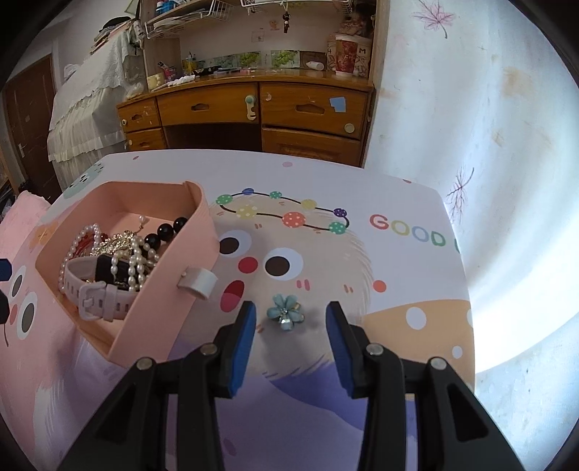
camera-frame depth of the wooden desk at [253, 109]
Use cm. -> Roughly 62.0 cm.
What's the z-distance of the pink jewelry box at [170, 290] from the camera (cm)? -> Maybe 11.3 cm.
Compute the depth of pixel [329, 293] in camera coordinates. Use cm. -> Somewhere near 14.9 cm.
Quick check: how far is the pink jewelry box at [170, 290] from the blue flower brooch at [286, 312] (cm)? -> They're about 7.0 cm apart.
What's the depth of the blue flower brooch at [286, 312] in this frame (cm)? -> About 12.8 cm from the camera.
